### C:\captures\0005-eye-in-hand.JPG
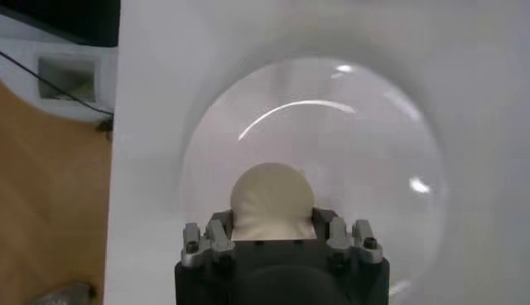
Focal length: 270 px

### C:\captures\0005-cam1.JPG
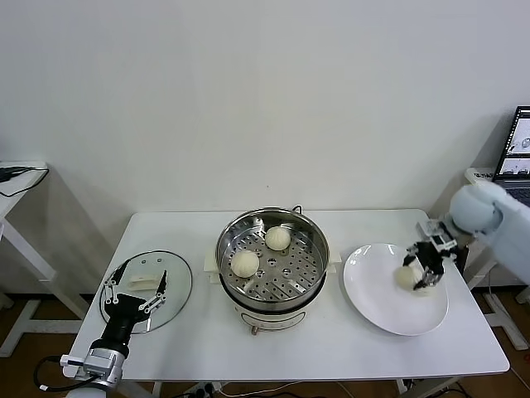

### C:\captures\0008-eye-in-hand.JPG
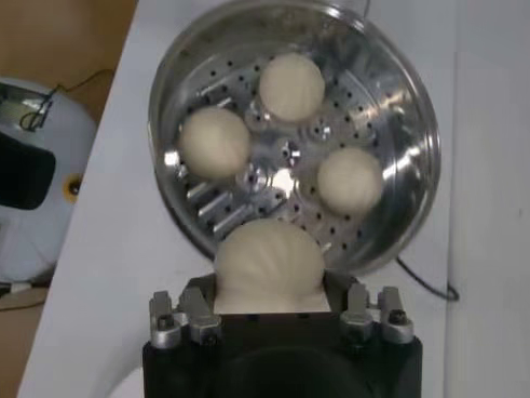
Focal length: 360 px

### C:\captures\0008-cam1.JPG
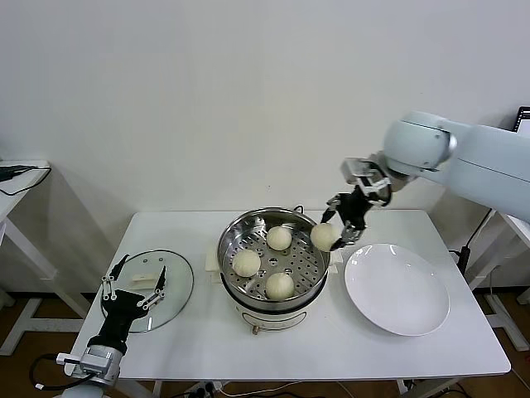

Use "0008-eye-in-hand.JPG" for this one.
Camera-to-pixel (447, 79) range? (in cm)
68.7
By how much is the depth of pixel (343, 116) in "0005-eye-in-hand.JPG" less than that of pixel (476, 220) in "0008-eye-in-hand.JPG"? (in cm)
25.8
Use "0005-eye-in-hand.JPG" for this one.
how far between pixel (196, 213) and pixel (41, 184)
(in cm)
109.2
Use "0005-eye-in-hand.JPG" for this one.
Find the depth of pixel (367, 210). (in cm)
34.4
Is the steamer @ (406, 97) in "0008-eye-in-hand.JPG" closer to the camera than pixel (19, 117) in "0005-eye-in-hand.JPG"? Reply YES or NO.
YES
